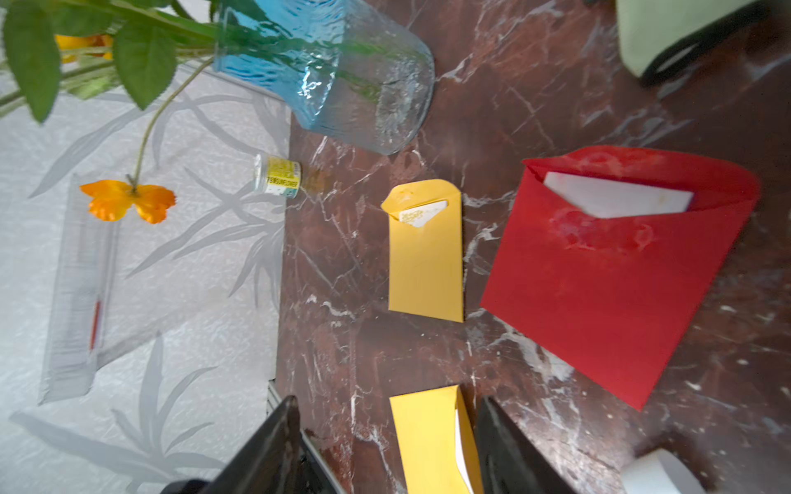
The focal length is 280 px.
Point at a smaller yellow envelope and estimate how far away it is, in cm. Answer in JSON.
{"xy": [426, 256], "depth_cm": 28.9}
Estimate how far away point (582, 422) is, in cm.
17.2
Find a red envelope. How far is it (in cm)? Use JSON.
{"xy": [599, 274], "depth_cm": 16.7}
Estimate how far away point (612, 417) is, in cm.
16.1
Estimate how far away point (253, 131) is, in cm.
73.6
